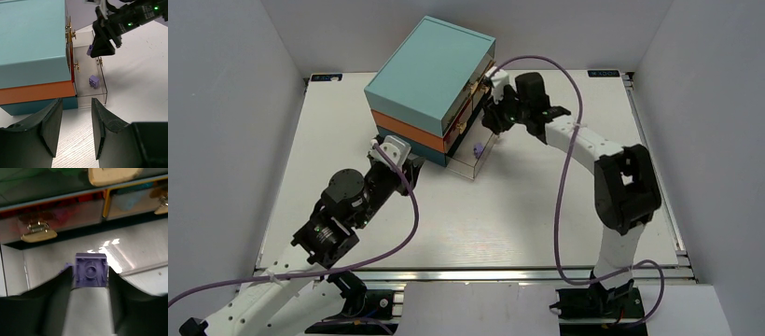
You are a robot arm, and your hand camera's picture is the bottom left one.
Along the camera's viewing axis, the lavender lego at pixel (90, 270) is 13.6 centimetres out.
